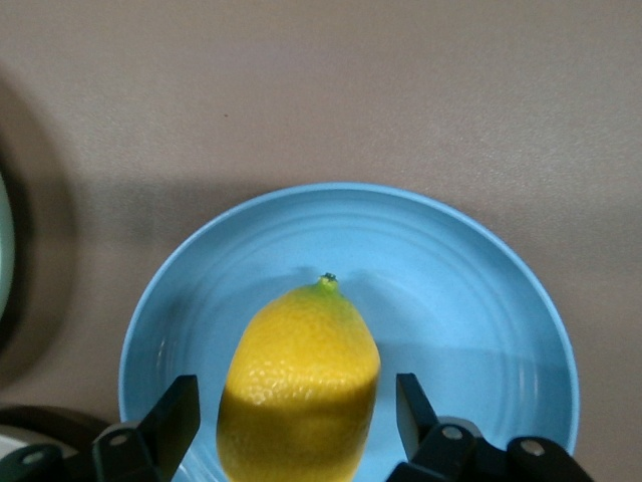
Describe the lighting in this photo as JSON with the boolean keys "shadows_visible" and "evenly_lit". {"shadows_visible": true, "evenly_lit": false}
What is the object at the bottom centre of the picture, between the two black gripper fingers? A yellow lemon
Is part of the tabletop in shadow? Yes, there are shadows on the tabletop, including a dark one at the left.
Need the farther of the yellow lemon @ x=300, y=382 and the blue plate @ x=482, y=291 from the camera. The blue plate.
